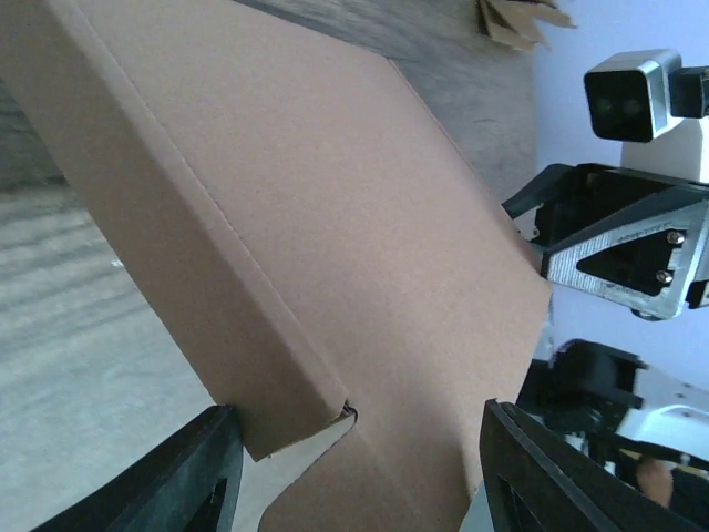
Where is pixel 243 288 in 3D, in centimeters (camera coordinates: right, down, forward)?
(-2.3, 0.4, 8.5)

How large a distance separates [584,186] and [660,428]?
10.77 inches

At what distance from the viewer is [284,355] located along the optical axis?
3.32 inches

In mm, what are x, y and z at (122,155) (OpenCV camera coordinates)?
(-50, -24, 91)

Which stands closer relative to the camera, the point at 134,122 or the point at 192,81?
the point at 134,122

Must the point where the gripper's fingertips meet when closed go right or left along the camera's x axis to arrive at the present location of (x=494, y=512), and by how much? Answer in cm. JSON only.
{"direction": "right", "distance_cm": 2.7}

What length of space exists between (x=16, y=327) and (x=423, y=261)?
0.15m

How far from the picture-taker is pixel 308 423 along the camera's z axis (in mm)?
85

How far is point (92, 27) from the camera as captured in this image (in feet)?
0.31

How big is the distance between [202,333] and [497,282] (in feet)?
0.41

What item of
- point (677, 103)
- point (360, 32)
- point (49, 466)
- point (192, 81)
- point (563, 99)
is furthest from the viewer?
point (563, 99)

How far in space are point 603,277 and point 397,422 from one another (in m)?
0.17

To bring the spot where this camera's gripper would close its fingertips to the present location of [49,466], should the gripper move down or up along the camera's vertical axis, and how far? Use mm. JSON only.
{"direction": "down", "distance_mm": 40}

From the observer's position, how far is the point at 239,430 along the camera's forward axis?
9.0 cm

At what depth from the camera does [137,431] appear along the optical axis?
190mm

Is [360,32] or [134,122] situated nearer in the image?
[134,122]

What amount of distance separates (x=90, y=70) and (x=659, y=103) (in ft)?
0.82

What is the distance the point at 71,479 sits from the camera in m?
0.17

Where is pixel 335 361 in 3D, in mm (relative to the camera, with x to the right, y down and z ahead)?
(-5, 19, 92)

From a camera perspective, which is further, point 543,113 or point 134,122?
point 543,113

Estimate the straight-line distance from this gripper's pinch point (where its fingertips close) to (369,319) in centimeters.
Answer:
2.6

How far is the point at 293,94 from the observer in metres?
0.14

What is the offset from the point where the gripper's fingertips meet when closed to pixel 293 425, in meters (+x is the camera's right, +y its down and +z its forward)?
(-0.014, -0.004, -0.009)

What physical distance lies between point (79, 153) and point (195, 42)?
49mm

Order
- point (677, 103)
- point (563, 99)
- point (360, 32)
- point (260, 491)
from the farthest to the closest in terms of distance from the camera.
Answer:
point (563, 99) → point (360, 32) → point (260, 491) → point (677, 103)

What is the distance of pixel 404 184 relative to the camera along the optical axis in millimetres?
168

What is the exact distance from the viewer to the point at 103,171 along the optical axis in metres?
0.09
